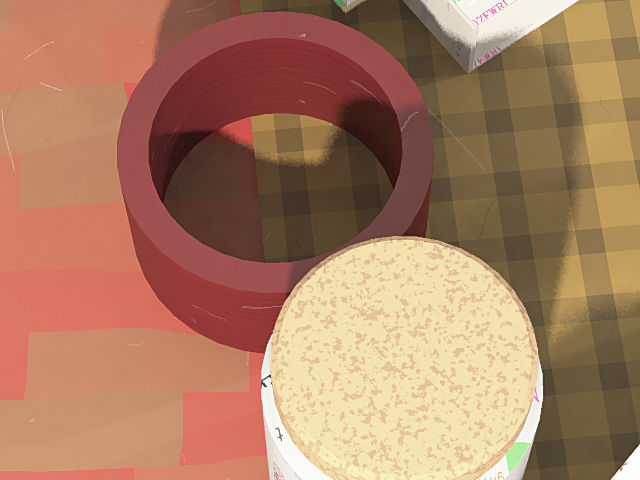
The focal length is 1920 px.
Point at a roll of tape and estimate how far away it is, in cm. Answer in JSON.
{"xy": [240, 88], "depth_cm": 61.4}
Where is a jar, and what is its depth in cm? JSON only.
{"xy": [401, 369], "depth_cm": 48.3}
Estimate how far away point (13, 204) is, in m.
0.62
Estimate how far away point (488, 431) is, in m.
0.48
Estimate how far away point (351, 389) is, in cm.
48.1
